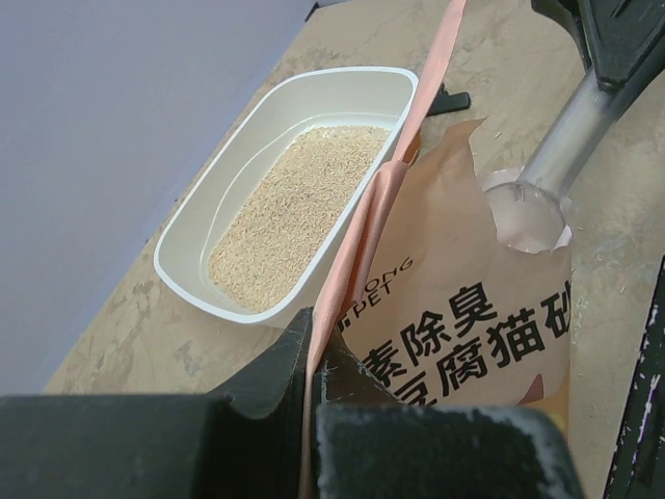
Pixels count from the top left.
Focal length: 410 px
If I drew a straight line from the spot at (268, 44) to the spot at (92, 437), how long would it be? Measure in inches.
Approximately 37.6 inches.

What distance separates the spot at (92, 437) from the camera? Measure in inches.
Approximately 1.2 inches.

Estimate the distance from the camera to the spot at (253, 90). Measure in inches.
Approximately 33.5 inches.

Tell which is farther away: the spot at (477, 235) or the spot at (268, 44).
The spot at (268, 44).

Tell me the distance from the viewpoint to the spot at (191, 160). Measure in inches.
Approximately 30.6 inches.

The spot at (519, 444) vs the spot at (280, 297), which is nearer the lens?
The spot at (519, 444).

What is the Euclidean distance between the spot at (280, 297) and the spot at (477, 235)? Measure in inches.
Approximately 13.2 inches.

